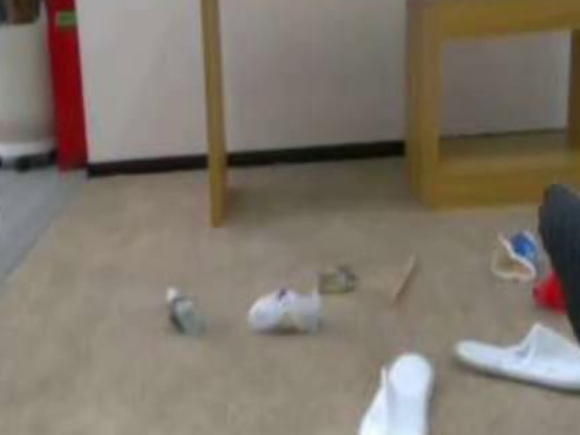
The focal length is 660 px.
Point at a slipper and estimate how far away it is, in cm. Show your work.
Position in the image: (392, 428)
Edges: (371, 403), (428, 409)
Size in the image = √((428 - 371)² + (409 - 403)²) = 57 px
Physical size ≈ 9.2 cm
Distance from the camera = focal length · physical size / size in the image = 660 · 9.2 / 57 = 106.5 cm
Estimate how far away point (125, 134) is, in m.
2.589
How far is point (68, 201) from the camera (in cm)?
237.8
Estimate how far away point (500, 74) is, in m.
2.443
